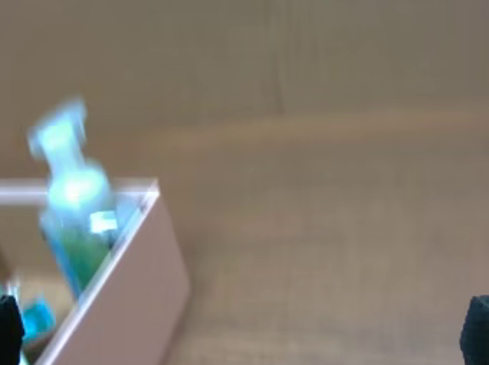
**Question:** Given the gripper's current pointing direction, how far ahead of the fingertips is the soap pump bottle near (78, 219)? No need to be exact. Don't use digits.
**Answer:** Nineteen centimetres

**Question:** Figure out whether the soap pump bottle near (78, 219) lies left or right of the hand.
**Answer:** Left

